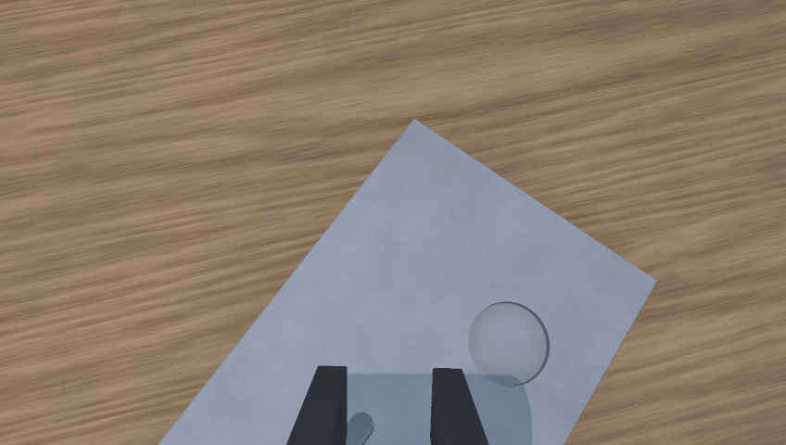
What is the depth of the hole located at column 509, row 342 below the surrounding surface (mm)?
4
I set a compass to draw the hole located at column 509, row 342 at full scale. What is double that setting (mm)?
33
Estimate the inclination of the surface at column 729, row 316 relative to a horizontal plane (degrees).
0
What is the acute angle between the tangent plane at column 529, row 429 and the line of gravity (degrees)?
90
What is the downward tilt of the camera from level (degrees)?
74
